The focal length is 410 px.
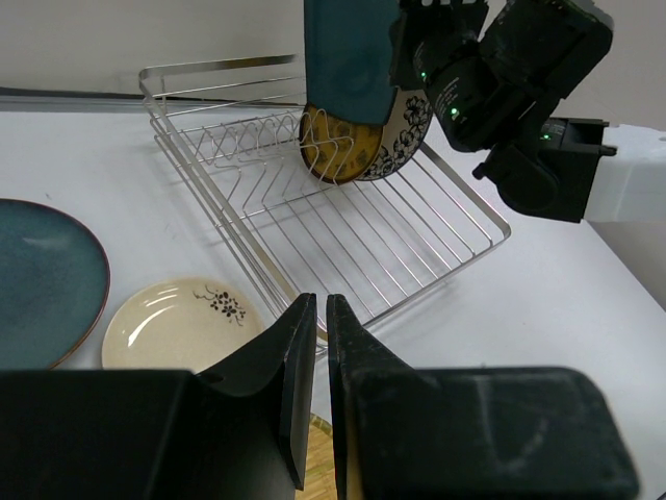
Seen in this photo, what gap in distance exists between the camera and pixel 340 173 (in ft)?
1.911

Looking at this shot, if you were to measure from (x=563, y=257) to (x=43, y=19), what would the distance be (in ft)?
2.714

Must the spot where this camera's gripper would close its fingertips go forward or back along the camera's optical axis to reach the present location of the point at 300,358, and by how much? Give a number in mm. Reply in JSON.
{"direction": "back", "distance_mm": 44}

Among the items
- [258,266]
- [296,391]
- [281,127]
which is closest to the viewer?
[296,391]

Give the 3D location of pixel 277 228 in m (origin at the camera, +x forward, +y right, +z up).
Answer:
(0.537, -0.078, 0.036)

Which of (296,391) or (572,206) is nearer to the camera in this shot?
(296,391)

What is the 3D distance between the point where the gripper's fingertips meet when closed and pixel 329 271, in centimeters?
37.3

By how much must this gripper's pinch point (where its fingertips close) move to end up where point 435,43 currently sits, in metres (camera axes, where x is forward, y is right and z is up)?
(0.182, 0.087, 0.191)

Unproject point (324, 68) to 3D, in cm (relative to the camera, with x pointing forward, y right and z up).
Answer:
(52.5, -1.6, 24.3)

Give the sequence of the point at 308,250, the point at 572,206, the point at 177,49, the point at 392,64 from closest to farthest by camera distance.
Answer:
the point at 572,206, the point at 392,64, the point at 308,250, the point at 177,49

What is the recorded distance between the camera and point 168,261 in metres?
0.457

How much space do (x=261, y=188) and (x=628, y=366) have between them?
0.597 metres

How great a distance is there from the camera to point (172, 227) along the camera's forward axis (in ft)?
1.590

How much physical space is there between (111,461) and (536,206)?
12.86 inches

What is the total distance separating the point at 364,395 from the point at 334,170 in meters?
0.569

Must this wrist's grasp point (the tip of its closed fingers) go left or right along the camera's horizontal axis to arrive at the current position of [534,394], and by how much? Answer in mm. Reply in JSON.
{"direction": "right", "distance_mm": 22}

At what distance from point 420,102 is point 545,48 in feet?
0.857

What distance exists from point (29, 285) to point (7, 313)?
0.031 meters

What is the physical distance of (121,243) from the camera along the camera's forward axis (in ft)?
1.483

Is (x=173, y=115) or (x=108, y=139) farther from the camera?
(x=173, y=115)

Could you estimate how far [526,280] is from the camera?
635mm

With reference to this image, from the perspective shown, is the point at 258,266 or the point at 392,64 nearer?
the point at 392,64

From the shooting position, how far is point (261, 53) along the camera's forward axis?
630 mm

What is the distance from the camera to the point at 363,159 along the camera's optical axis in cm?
56.0

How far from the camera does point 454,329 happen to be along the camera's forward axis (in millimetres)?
532

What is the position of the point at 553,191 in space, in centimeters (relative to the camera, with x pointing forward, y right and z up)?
(29.3, 15.7, 4.7)

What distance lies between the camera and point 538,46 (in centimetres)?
25.5
